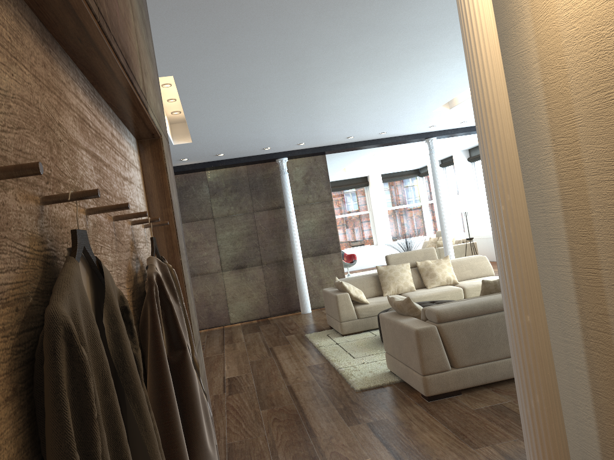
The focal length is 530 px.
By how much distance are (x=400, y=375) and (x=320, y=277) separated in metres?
5.50

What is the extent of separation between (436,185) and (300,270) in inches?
123

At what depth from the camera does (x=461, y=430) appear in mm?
3545

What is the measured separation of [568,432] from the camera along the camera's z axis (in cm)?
275

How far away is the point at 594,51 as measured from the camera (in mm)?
2157

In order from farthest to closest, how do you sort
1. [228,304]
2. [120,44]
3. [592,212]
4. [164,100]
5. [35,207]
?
[228,304]
[164,100]
[592,212]
[120,44]
[35,207]

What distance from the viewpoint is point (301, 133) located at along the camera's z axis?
825 centimetres

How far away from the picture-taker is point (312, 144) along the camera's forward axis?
943 cm

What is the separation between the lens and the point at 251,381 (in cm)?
564

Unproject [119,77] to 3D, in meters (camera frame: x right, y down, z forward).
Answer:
(-0.52, -0.43, 1.49)

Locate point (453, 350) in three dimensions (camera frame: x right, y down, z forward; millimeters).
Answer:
(1161, 952, 4209)

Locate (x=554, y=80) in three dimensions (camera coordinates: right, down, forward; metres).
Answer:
(1.13, -0.68, 2.42)

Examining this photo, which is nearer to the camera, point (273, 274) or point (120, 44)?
point (120, 44)

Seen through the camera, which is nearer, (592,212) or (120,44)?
(120,44)

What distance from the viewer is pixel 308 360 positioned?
6.18 m

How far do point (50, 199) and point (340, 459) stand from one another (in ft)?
9.83

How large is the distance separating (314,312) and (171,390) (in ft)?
27.3

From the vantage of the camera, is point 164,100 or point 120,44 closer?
point 120,44

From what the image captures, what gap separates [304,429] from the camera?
13.2 feet

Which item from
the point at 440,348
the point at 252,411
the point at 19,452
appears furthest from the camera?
the point at 252,411

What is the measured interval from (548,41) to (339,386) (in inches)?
140

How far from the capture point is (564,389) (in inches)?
107

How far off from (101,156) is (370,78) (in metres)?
4.63
